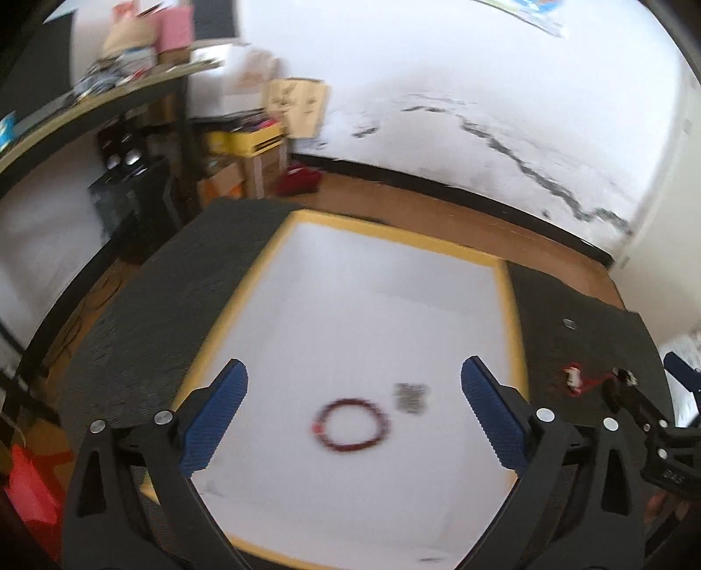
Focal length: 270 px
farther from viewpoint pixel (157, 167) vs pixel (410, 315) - Pixel (157, 167).
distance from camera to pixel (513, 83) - 91.8cm.
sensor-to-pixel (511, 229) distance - 142.5cm.
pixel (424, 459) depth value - 22.1cm.
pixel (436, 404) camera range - 26.3cm.
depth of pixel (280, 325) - 31.1cm.
